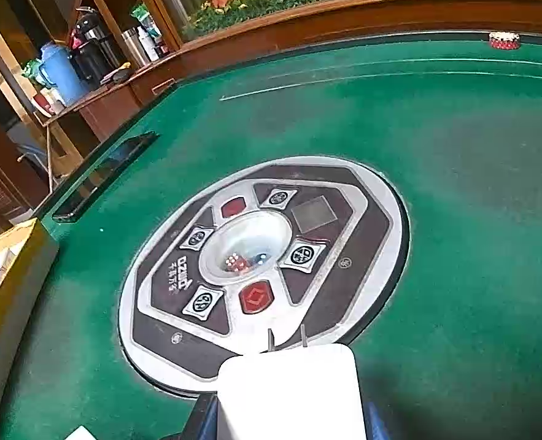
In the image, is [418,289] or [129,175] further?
[129,175]

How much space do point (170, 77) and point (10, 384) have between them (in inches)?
55.90

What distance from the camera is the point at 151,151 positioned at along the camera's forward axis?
0.448m

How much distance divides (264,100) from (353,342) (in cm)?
33.6

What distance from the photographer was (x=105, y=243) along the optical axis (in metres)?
0.319

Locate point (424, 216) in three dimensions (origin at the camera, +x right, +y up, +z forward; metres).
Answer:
(0.084, 0.004, 0.198)

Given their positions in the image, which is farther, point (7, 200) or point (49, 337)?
point (7, 200)

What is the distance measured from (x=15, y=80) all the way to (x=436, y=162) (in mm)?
2389

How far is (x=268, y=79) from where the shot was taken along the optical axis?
49.3 cm

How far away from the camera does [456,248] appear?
0.568 ft

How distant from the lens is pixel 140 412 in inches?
6.62

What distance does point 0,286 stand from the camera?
26.0cm

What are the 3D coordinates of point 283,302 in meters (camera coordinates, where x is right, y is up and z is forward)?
(0.006, -0.041, 0.186)

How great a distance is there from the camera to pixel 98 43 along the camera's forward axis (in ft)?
4.935

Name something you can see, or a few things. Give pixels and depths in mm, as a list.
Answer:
- red chip (504, 40): 351 mm
- flat white plug-in charger (295, 426): 97 mm

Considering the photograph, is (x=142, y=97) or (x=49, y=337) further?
(x=142, y=97)

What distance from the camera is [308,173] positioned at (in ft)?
0.886

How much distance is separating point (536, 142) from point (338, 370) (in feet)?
0.735
